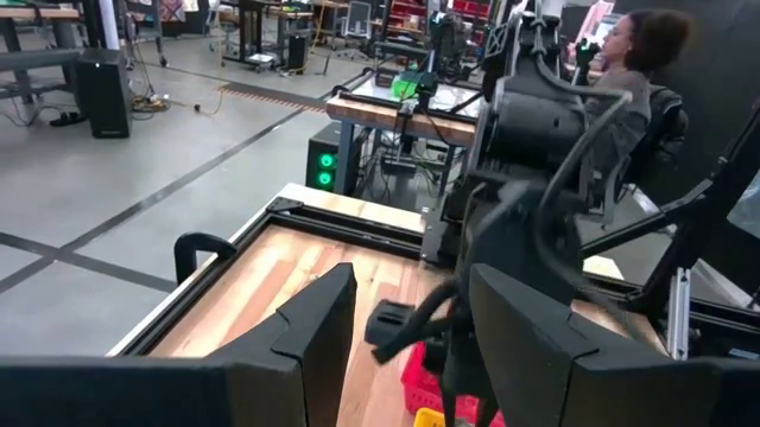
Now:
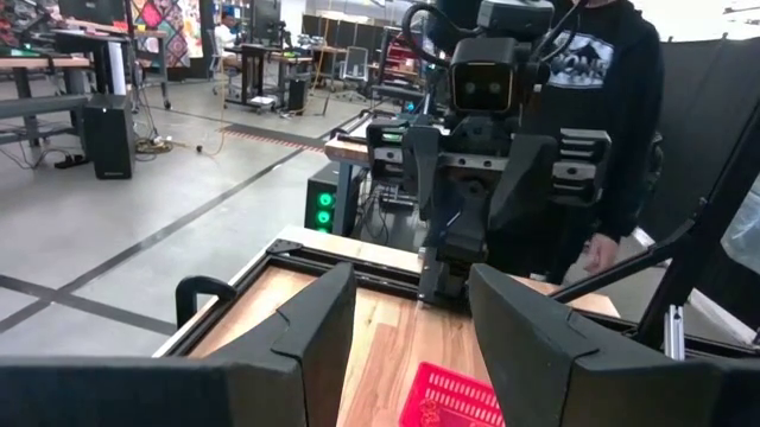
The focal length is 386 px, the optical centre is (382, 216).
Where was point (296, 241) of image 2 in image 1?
[296, 199]
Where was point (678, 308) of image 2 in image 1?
[686, 271]
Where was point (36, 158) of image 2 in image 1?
[30, 115]
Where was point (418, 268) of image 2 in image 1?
[421, 228]
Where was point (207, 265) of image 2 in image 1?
[208, 223]
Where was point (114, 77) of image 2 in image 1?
[106, 30]
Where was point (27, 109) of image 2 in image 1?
[18, 63]
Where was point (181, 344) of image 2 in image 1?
[178, 302]
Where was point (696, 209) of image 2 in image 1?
[714, 168]
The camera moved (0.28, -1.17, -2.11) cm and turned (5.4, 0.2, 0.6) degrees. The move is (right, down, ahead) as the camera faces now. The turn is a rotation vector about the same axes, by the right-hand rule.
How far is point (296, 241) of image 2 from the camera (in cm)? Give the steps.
Same point in image 1: (296, 199)
Lens distortion: small
With the camera's turn undone = (296, 199) rotated by (-5.4, -0.2, -0.6) degrees = (295, 236)
Disparity in y = 236 - 241 = -5 px, too small to triangulate
Estimated depth: about 86.5 cm
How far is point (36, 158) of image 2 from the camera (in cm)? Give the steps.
Same point in image 1: (30, 115)
Lens distortion: small
With the camera's turn undone = (30, 115) rotated by (-5.4, -0.2, -0.6) degrees = (34, 156)
Disparity in x = 34 - 36 = -2 px, too small to triangulate
Estimated depth: about 326.2 cm
